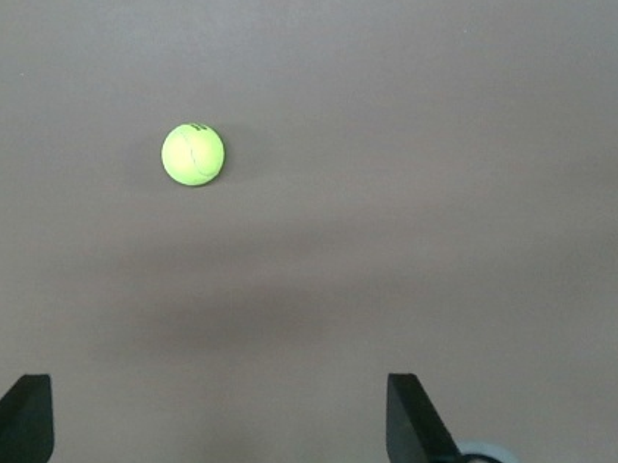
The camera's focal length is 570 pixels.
Q1. How wide must the gripper open to fit around the ball?
A1. 0.068 meters.

Q2. Camera-to-ball range?
A2. 0.584 meters.

